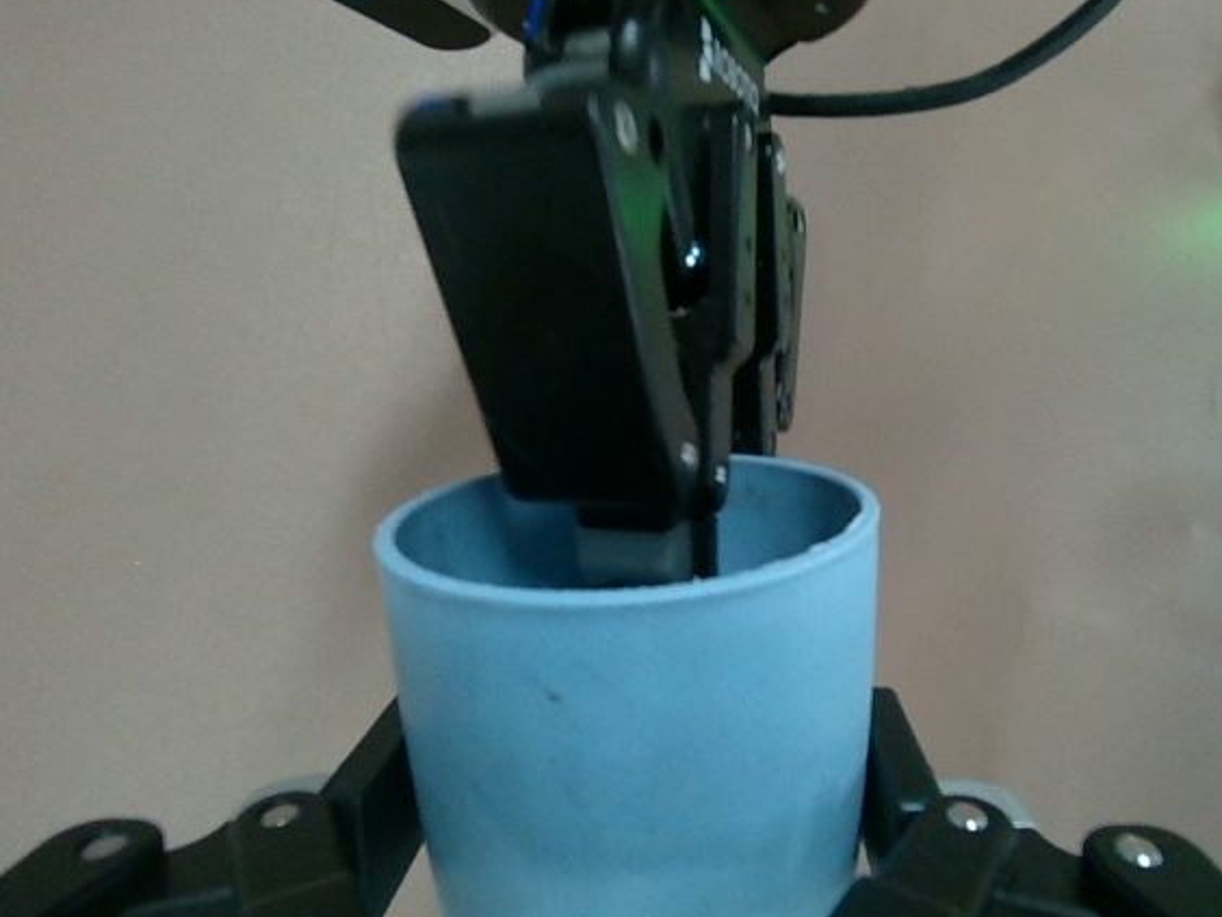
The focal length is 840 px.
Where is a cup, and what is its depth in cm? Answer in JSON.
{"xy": [638, 757], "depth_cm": 9.1}
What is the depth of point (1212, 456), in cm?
59.5
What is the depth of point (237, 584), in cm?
41.3
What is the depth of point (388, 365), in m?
0.45
